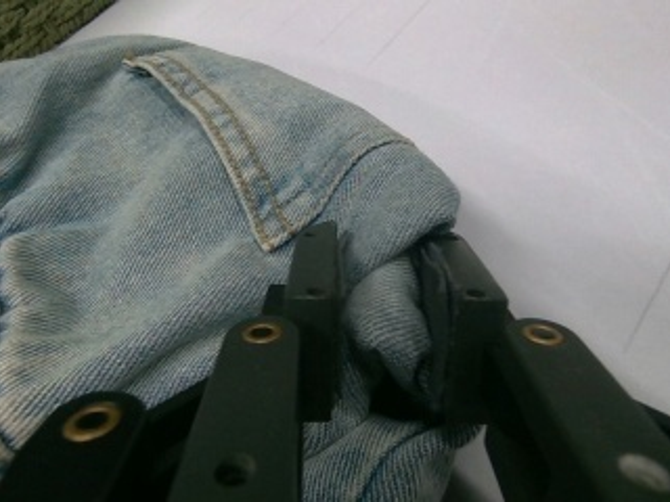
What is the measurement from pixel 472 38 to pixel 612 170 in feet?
0.256

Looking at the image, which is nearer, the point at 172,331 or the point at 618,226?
the point at 172,331

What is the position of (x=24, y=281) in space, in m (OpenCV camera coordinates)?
(-0.064, 0.006, 0.095)

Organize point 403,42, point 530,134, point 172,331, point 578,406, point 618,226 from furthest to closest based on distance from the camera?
point 403,42, point 530,134, point 618,226, point 172,331, point 578,406

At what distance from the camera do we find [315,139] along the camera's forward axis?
4.28 inches

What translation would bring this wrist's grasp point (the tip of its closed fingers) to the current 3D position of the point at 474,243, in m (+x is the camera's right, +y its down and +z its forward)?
(0.028, -0.008, 0.012)

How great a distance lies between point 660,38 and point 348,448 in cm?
15.9

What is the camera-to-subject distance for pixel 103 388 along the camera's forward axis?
0.262 ft

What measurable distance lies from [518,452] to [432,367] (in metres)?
0.022

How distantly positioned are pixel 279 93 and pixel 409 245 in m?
0.060

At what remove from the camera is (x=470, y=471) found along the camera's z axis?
8.3 cm

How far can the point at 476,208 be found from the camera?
0.130 meters

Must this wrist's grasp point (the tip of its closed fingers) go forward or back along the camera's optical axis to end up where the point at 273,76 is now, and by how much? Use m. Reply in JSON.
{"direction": "forward", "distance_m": 0.020}

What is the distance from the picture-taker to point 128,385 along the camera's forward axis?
0.083 meters

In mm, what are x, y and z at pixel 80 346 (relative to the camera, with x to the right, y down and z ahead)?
(-48, 18, 86)

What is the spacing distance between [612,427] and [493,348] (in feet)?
0.073

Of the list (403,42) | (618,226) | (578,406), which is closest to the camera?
(578,406)

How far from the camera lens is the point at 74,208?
0.370 feet

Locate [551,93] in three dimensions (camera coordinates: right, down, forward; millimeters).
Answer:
(70, -51, 145)

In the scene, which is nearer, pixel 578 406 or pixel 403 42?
pixel 578 406

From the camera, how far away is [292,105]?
4.66 inches

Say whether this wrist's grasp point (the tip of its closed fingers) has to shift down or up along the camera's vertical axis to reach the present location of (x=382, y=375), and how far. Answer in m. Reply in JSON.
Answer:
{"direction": "down", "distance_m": 0.017}

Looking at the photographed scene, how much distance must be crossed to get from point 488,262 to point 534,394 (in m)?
0.066

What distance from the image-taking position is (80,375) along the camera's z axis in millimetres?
80

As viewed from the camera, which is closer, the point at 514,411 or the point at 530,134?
the point at 514,411

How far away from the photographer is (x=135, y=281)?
96mm

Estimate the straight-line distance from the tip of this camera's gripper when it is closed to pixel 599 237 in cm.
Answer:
5.8
